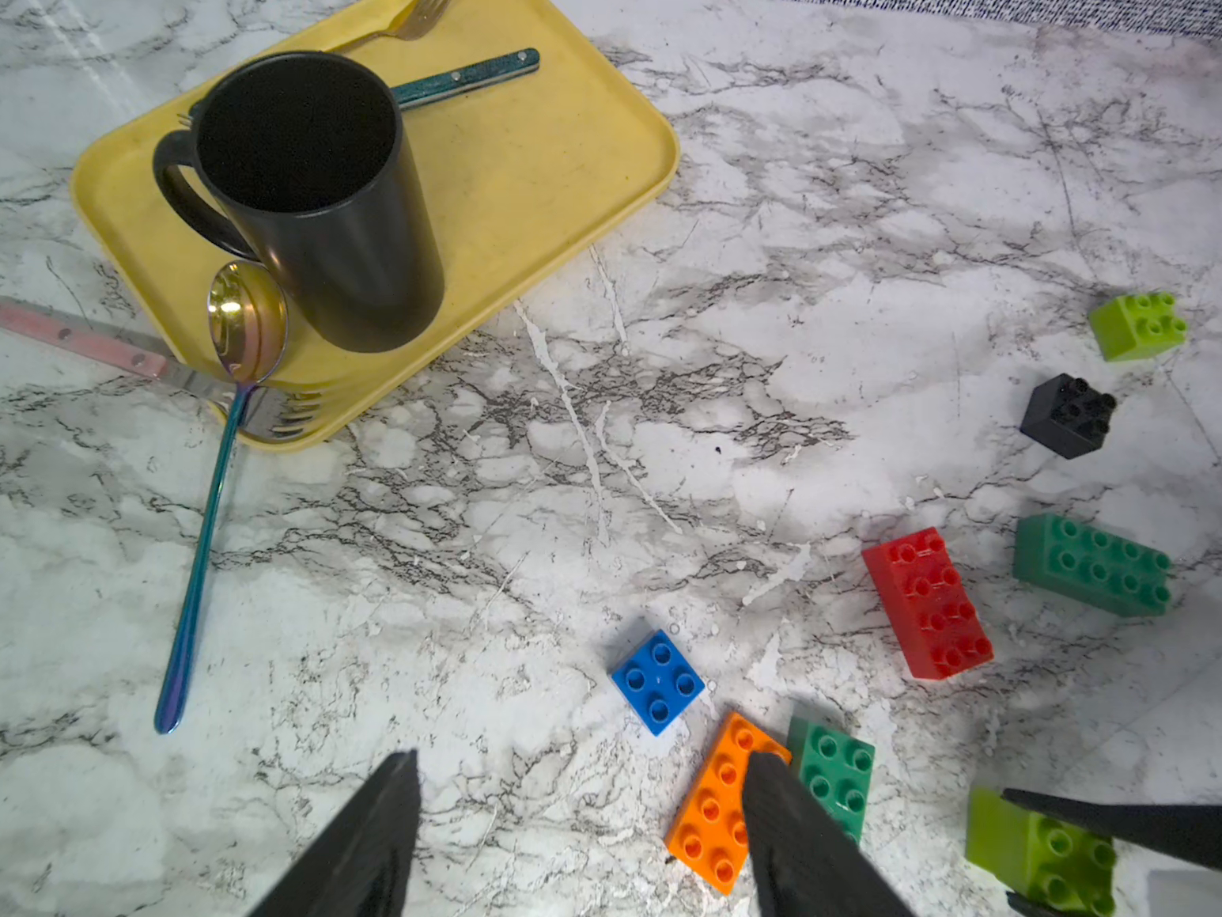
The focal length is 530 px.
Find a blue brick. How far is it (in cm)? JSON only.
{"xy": [660, 683], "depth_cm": 23.6}
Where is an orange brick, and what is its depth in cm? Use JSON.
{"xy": [707, 839], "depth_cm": 23.0}
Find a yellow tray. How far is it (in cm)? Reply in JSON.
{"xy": [543, 153], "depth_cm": 32.1}
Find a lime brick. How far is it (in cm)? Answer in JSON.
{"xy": [1049, 858], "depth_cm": 20.3}
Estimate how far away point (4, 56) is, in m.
0.320
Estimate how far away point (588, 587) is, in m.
0.263
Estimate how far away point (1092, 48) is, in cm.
38.0
